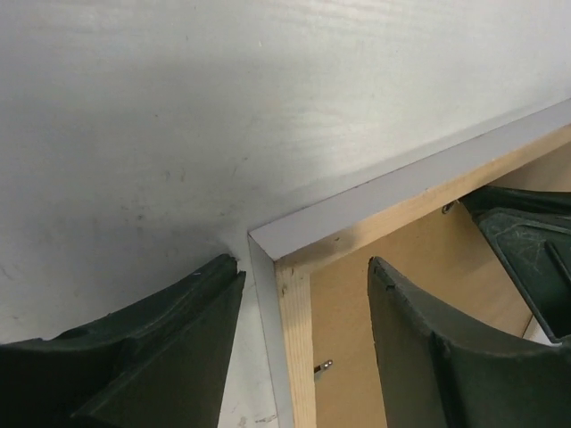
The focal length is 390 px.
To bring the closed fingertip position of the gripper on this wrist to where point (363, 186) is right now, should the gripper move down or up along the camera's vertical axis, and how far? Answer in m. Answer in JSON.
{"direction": "up", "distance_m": 0.031}

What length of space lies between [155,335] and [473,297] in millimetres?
276

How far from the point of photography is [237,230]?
0.15 m

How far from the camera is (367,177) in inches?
6.75

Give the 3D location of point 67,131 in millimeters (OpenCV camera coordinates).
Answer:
(-55, -21, 102)

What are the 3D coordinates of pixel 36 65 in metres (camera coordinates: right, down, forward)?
(-0.057, -0.034, 0.092)

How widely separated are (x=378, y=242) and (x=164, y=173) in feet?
0.36

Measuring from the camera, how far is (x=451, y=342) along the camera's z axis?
6.5 centimetres

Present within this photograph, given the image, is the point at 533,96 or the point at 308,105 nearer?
the point at 308,105

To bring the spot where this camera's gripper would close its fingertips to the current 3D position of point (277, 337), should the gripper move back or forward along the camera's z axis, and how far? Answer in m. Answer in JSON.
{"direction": "forward", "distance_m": 0.021}

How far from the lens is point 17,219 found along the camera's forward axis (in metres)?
0.11

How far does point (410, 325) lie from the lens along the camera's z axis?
0.08m

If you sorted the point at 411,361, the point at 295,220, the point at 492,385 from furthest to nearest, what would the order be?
the point at 295,220 → the point at 411,361 → the point at 492,385

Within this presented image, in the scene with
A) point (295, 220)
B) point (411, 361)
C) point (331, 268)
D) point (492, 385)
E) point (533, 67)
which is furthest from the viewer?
point (533, 67)

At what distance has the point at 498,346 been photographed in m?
0.06

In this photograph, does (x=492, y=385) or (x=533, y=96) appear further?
(x=533, y=96)

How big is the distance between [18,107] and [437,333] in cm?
10.6

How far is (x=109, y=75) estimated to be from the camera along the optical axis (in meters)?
0.10

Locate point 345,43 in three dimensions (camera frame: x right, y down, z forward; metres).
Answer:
(0.021, -0.059, 0.132)

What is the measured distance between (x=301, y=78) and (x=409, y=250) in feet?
0.39

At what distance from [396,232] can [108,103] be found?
0.14m

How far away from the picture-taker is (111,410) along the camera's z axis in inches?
2.45

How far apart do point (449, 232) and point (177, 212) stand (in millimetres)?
159

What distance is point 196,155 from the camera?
12.3 centimetres

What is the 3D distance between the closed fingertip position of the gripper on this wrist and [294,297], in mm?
15

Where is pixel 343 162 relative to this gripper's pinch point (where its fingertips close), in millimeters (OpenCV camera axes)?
(18, -40, 10)

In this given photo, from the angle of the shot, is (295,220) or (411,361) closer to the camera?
(411,361)
